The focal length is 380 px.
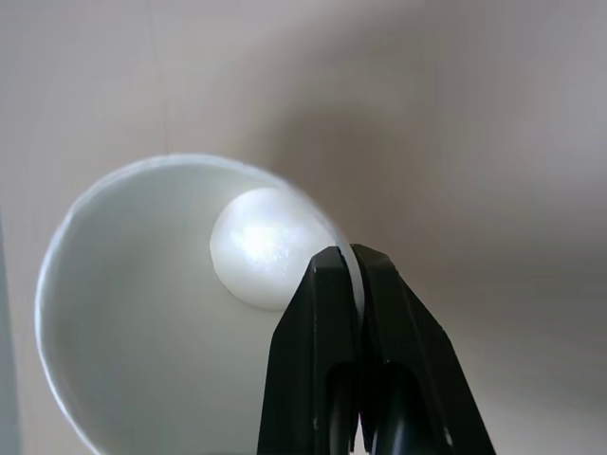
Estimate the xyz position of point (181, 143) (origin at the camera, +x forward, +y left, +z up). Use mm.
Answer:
(254, 84, 59)

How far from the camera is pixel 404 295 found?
0.227 feet

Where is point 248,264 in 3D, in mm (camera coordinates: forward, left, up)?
(137, 20, -13)

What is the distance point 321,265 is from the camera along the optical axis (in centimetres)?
7.6

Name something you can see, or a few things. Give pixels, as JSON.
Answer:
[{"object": "paper cup", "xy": [152, 313]}]

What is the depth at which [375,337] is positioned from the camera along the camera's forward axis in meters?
0.063

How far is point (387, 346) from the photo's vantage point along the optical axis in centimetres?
6.1

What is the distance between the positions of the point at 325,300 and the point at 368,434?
26 millimetres

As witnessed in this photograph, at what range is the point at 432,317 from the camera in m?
0.067

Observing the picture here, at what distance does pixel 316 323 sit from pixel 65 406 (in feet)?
0.182

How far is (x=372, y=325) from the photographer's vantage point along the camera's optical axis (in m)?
0.065

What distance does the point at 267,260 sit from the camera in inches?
5.30

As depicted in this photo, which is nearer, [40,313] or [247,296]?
[40,313]

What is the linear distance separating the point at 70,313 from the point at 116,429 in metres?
0.026

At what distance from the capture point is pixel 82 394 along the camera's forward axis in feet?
0.251

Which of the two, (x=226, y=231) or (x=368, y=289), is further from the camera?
(x=226, y=231)
